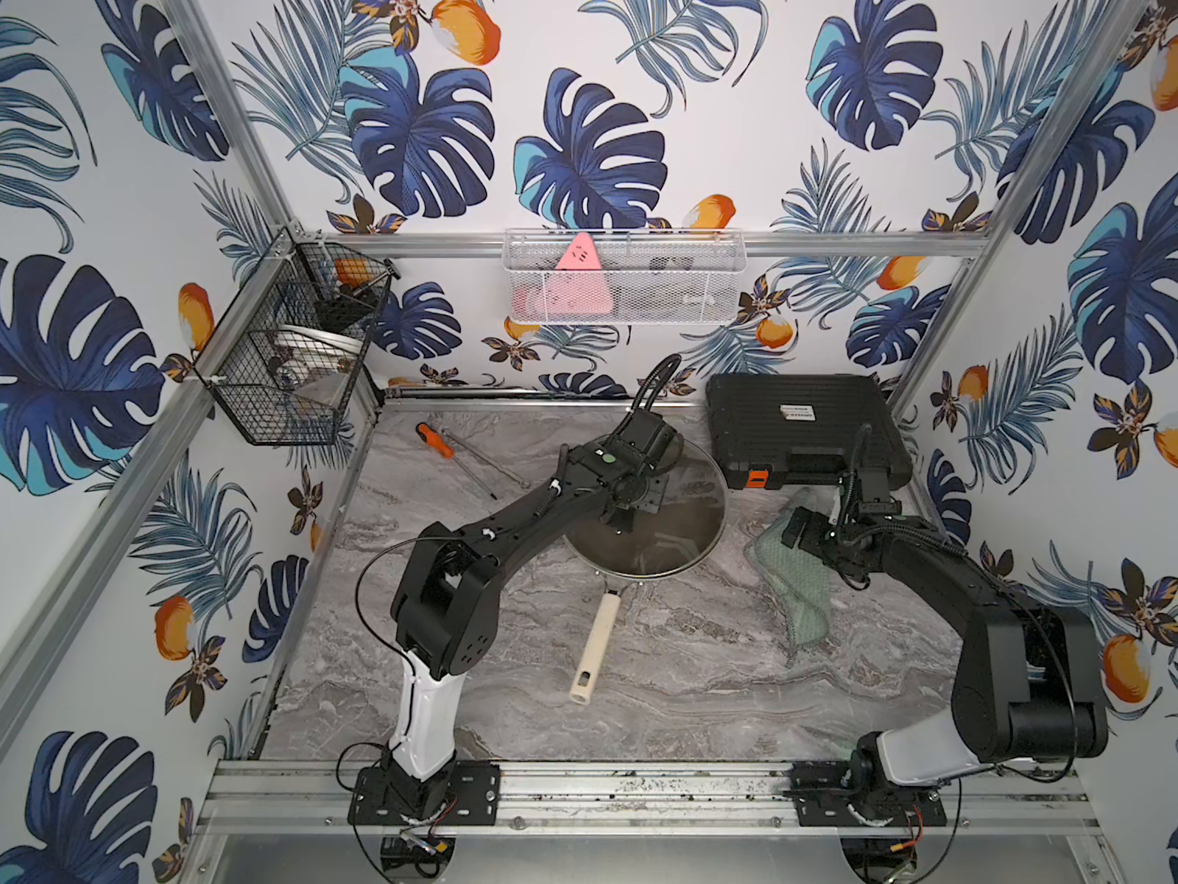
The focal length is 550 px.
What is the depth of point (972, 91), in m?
0.787
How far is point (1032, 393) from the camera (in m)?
0.865
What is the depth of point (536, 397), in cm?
131.0
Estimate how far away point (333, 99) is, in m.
0.793
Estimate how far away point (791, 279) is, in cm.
102.2
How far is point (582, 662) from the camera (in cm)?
77.0
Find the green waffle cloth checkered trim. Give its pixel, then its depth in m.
(801, 582), 0.944 m
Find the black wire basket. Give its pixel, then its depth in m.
(283, 364), 0.859 m
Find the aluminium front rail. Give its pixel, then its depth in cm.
(244, 793), 77.5 cm
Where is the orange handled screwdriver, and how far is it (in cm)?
(424, 431), 116.2 cm
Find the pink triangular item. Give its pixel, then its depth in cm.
(577, 283), 93.2 cm
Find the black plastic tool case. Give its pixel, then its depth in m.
(780, 429), 1.113 m
